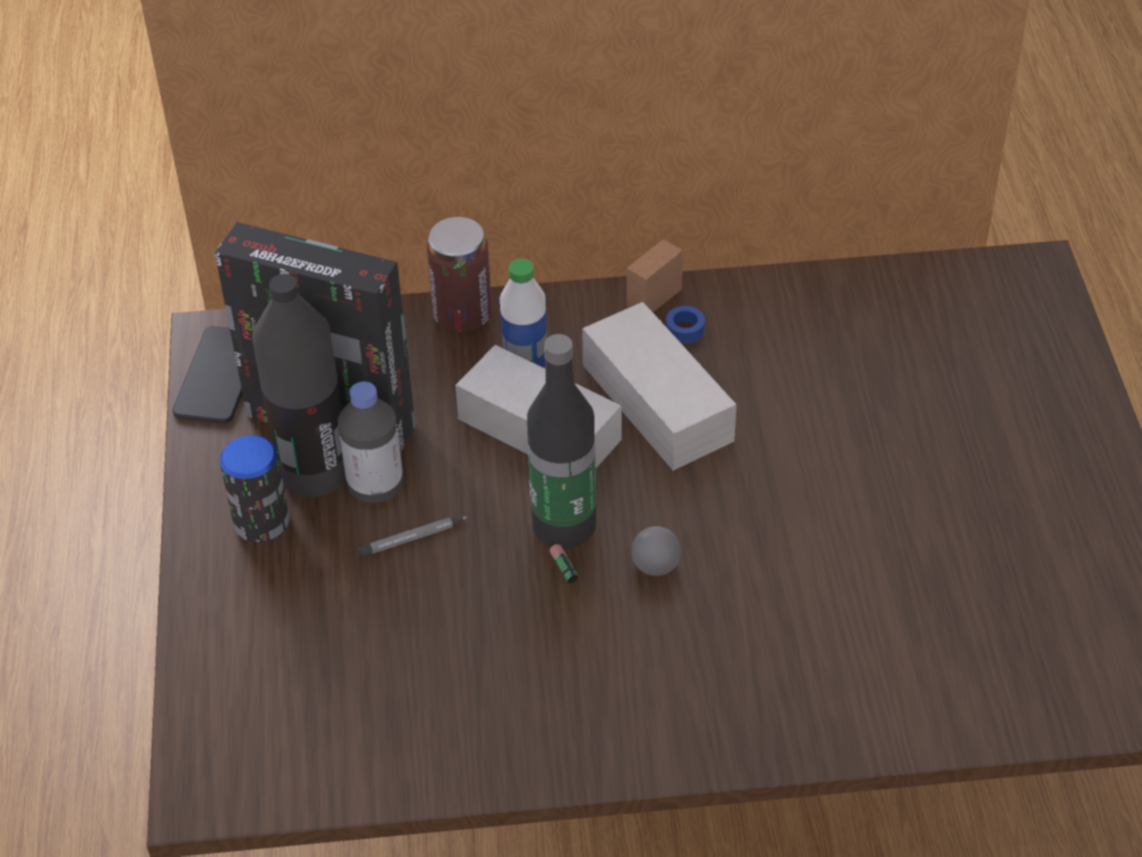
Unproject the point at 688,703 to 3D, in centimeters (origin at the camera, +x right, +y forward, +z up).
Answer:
(12.9, 225.1, -30.1)

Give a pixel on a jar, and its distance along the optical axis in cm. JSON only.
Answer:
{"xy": [459, 274], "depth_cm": 256.4}

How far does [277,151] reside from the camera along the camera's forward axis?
9.595 ft

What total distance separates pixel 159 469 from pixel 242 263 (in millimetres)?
1159

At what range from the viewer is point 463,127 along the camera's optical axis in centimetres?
292.5

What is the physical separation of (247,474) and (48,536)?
1126mm

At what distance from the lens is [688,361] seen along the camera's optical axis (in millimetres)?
2509

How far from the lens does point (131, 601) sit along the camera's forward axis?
3.243 meters

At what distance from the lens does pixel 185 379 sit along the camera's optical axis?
2.586 m

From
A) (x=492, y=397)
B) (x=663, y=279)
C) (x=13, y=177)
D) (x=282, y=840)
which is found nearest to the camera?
(x=282, y=840)

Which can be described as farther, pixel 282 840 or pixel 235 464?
pixel 235 464

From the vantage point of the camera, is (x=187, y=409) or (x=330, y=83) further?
(x=330, y=83)

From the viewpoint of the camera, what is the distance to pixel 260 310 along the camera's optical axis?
2.393 metres

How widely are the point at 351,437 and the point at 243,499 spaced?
5.62 inches

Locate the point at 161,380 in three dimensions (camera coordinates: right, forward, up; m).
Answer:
(-0.713, 3.569, 0.084)

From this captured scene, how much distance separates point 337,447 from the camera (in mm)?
2425

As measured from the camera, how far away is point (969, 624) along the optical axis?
2316 millimetres

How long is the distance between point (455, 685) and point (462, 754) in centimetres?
9.2
